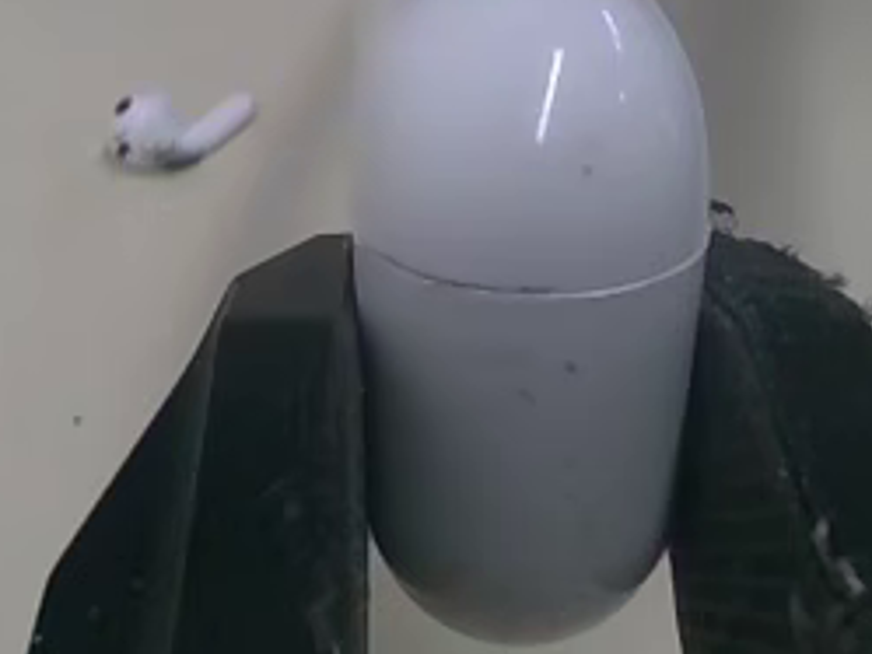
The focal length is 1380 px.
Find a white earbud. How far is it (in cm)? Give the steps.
Position in the image: (152, 138)
Opposite edges: (113, 131), (239, 131)
Apparent span = 239 - 113 = 126 px
Real span ≈ 2.3 cm
Distance = focal length × real span / apparent span = 1380 × 2.3 / 126 = 25.2 cm
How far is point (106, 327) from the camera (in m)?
0.218
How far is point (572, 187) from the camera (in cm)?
7.2
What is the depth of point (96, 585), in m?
0.065
